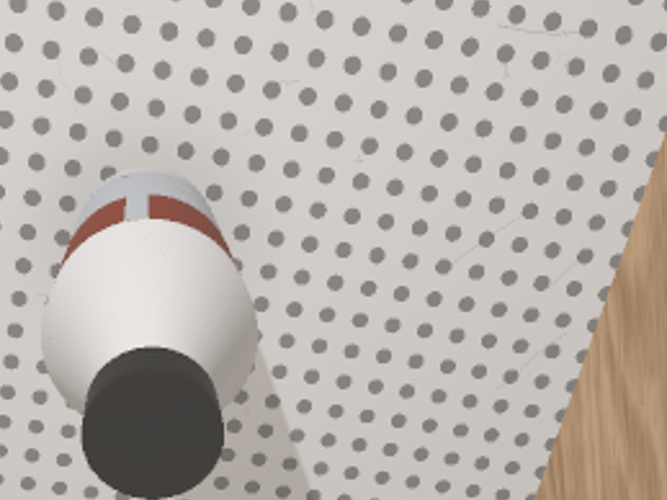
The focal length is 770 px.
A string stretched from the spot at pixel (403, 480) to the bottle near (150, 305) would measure 0.248 meters.
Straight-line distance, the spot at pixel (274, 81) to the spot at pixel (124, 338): 0.185 meters.
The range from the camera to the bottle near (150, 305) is 0.179 meters.
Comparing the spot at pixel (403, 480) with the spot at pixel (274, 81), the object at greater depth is the spot at pixel (403, 480).
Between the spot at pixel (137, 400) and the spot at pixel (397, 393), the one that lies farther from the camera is the spot at pixel (397, 393).
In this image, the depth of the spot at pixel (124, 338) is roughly 0.171 meters.
